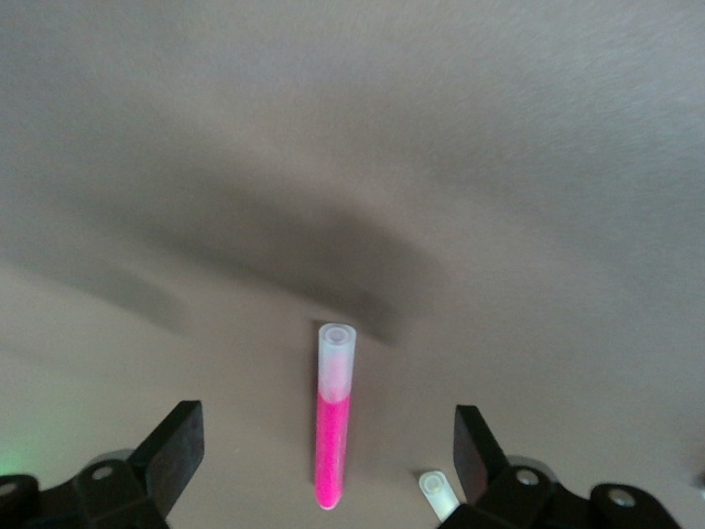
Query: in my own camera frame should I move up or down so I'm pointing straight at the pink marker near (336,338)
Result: Needs to go up.
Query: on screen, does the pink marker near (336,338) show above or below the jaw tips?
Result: The pink marker near (336,338) appears above the jaw tips in the camera image.
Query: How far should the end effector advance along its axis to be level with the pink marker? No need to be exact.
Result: Close to 20 mm.
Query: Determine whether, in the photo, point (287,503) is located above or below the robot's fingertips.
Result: Point (287,503) appears below the robot's fingertips in the photo.
